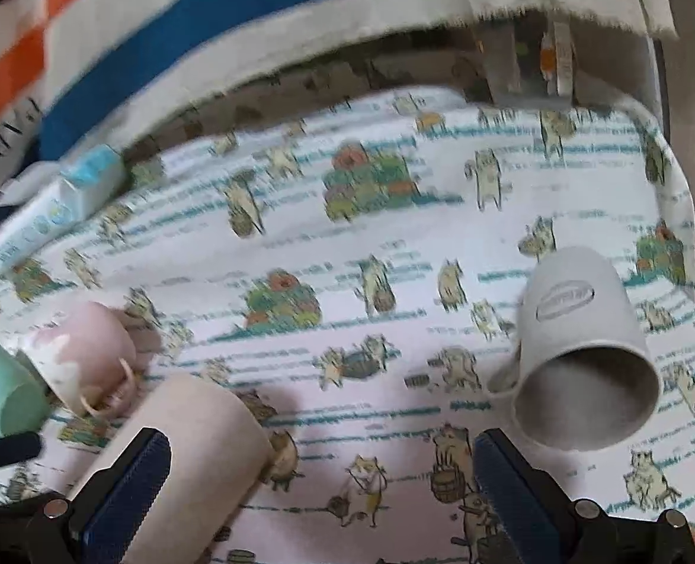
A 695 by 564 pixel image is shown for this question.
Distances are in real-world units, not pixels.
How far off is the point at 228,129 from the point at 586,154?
1.227 ft

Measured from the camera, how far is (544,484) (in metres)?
0.071

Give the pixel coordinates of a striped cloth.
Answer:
(86, 45)

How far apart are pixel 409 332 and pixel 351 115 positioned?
0.208 meters

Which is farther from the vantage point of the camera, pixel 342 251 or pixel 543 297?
pixel 342 251

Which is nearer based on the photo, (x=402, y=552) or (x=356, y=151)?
(x=402, y=552)

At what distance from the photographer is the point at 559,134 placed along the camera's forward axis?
25.2cm

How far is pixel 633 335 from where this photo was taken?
0.130m

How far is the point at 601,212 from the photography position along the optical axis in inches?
10.92

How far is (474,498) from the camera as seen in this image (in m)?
0.155

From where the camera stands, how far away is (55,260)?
30.1 centimetres

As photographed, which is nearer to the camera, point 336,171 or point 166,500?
point 166,500

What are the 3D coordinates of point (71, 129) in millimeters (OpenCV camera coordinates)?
(-305, -187, 298)

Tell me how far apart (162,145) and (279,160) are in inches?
9.18

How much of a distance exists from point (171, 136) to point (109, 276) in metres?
0.195

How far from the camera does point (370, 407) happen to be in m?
0.227

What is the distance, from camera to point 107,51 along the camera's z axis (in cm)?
24.9

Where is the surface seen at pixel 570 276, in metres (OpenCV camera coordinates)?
(0.130, -0.007, 0.183)

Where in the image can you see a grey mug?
(583,353)
